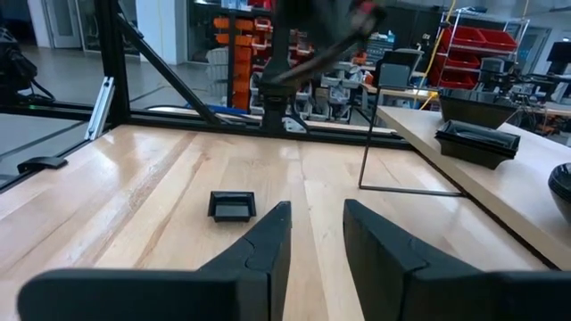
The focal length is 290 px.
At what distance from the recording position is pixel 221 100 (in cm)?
268.2

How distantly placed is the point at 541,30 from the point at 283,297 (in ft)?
17.229

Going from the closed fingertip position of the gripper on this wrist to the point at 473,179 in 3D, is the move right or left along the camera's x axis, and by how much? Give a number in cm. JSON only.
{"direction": "right", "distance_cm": 14.8}

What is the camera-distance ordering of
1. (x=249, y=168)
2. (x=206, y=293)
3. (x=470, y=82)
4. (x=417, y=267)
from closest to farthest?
(x=206, y=293), (x=417, y=267), (x=249, y=168), (x=470, y=82)

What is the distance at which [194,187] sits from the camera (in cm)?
48.2

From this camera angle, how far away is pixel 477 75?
137.07 inches

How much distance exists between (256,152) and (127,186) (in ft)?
0.891

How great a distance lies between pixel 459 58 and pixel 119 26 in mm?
3880

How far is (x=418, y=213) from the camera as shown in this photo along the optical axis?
488mm

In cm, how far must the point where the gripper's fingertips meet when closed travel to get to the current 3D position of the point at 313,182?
44.4

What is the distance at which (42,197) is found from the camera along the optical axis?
1.354ft

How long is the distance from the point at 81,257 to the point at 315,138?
1.841 ft

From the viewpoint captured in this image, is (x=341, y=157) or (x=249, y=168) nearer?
(x=249, y=168)

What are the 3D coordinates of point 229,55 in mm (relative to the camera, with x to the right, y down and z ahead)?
(-459, -872, 2378)

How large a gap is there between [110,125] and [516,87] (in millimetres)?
3948

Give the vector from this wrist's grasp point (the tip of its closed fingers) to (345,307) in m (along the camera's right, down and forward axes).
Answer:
(0.051, 0.131, 0.190)

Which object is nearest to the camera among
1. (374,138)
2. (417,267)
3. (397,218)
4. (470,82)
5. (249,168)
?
(417,267)

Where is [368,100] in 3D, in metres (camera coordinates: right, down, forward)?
(0.708, -0.538, 2.521)

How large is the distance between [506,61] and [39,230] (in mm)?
4353

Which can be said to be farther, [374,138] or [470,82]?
[470,82]

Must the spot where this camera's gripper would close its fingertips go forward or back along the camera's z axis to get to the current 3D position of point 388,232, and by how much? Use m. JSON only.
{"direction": "back", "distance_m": 0.031}

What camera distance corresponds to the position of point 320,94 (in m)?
2.251

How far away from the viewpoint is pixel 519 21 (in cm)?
381.0

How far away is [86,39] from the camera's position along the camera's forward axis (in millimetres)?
4715

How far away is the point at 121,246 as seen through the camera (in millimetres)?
341

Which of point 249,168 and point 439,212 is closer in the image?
point 439,212

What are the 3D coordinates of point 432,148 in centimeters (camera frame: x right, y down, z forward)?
(15.6, -1.5, 31.0)
